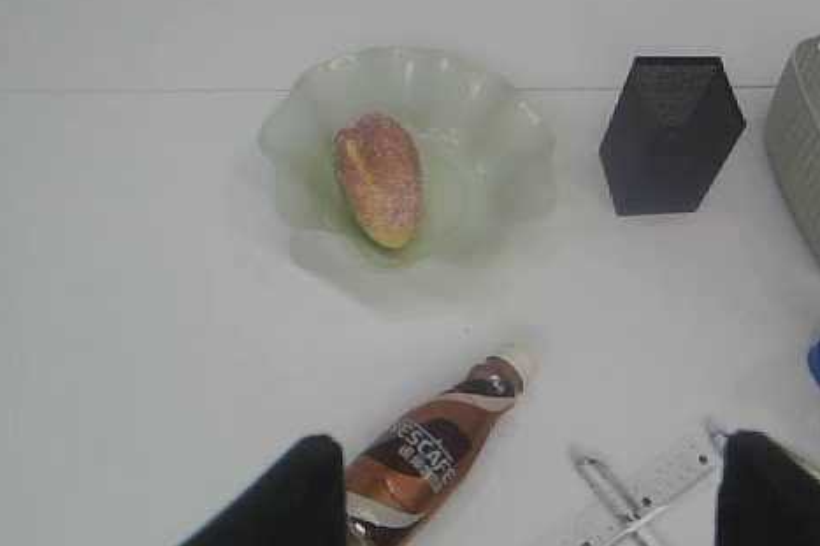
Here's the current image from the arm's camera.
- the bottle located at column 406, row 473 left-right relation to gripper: Left
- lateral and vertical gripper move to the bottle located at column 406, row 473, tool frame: 6.9 centimetres left and 21.9 centimetres down
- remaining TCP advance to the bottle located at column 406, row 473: 32.6 centimetres
